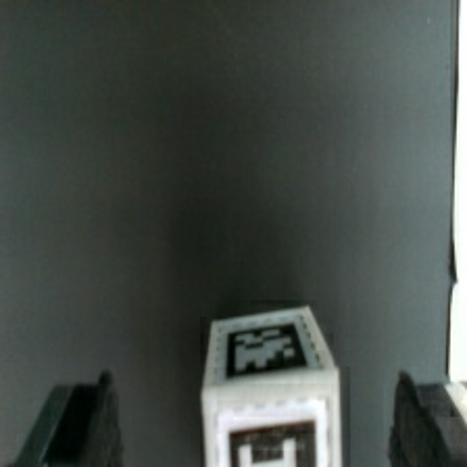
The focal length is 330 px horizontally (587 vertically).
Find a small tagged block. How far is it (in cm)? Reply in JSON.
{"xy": [272, 397], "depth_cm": 7.6}
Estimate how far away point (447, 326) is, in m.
0.105
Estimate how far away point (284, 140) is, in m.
0.101
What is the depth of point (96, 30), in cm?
9.9
